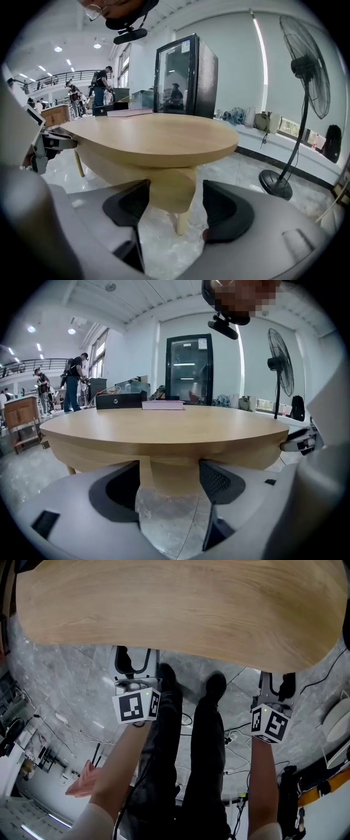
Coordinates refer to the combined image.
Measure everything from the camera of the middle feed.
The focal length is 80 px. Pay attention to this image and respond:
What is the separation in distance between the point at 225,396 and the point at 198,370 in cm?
100.2

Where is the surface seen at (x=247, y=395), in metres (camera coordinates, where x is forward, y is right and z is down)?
(1.199, 1.332, -0.460)

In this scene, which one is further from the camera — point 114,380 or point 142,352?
point 114,380

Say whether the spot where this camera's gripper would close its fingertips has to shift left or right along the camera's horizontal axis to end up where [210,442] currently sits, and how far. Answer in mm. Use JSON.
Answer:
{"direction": "right", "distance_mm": 29}

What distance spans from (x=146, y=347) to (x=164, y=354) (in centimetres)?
48.4

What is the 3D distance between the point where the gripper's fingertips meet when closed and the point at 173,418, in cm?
8.2

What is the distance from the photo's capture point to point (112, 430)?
108mm

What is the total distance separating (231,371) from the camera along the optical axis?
3.952 feet

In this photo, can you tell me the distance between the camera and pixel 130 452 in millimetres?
76

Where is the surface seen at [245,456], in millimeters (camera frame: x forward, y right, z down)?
(91, 102, 52)

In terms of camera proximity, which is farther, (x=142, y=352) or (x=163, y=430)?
(x=142, y=352)

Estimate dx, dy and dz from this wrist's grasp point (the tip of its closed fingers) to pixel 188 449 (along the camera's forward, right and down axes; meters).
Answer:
(-0.030, 0.007, -0.023)

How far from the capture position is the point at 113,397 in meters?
0.324

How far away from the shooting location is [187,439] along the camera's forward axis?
0.087 m

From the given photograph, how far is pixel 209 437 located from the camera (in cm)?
8.9

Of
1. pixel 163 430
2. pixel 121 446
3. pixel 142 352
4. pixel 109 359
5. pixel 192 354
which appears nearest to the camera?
pixel 121 446

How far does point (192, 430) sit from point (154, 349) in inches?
85.95

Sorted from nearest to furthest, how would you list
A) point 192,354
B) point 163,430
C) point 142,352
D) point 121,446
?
1. point 121,446
2. point 163,430
3. point 192,354
4. point 142,352

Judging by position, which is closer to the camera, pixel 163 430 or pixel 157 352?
pixel 163 430

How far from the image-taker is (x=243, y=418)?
159 mm

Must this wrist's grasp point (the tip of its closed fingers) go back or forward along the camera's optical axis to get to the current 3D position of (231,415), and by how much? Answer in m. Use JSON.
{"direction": "forward", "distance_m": 0.084}

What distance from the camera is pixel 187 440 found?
3.34 inches

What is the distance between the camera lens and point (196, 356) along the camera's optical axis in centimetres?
54.6

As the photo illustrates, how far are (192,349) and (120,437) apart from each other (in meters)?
0.768

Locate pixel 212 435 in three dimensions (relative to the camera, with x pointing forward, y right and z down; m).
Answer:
(0.096, 0.048, 0.019)

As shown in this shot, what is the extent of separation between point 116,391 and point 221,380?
1.952 metres

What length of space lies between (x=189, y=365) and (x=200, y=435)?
2.232 ft
